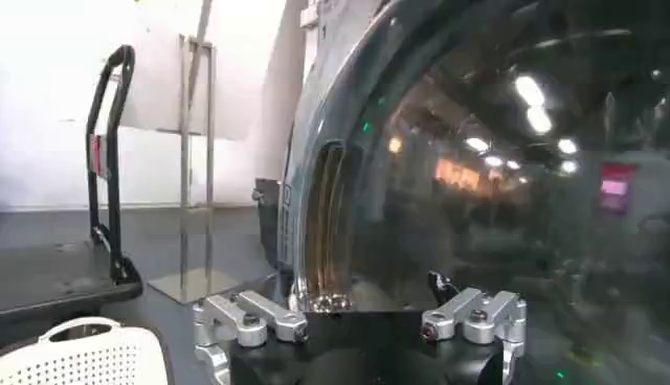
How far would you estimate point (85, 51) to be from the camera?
265.8 cm

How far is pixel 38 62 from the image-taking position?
249.0 cm

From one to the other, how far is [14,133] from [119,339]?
266.9 cm

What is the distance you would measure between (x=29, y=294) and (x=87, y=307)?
0.144 m

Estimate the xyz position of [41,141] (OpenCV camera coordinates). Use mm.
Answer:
(-2227, -418, 2535)

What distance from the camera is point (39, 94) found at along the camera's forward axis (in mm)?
2506

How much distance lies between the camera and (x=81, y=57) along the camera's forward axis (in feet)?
8.670

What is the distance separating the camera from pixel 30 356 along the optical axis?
24.92 inches

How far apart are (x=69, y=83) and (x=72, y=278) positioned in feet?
7.720

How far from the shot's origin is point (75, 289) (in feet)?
3.090

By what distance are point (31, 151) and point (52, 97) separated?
430 mm

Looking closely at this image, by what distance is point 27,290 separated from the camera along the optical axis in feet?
2.985

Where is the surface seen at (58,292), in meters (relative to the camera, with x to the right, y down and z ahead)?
(-0.756, 0.257, 0.913)

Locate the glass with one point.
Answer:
[493, 178]

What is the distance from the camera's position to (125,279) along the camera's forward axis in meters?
1.009
